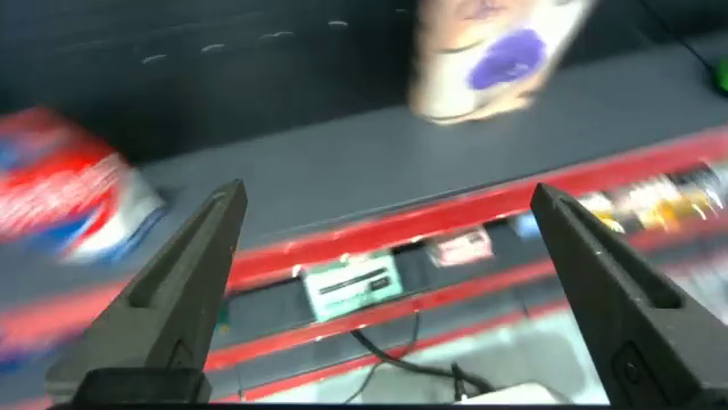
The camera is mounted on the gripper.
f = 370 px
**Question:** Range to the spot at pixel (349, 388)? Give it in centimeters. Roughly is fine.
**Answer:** Maybe 113 cm.

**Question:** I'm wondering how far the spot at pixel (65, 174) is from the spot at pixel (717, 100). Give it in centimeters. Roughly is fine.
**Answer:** That's roughly 68 cm.

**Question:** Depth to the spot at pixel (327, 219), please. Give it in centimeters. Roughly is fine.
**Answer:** Close to 39 cm.

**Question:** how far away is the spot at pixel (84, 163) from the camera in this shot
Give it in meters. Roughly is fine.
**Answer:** About 0.28 m.

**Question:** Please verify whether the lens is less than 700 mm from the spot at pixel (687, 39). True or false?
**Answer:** True.

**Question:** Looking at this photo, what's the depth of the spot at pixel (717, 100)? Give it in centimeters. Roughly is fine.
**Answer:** Somewhere near 44 cm.

